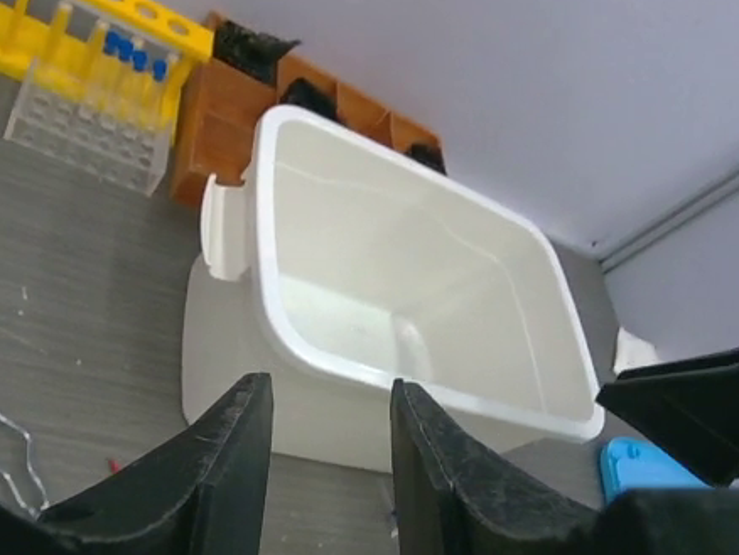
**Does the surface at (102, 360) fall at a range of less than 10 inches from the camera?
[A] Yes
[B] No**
B

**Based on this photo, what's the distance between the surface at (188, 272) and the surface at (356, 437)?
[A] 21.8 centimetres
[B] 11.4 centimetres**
A

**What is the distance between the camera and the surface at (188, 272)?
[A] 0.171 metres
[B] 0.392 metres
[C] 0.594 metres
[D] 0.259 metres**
C

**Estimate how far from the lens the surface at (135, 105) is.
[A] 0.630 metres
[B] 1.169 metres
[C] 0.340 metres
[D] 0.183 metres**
A

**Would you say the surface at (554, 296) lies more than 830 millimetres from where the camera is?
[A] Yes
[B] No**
B

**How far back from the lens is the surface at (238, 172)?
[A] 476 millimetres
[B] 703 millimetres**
B

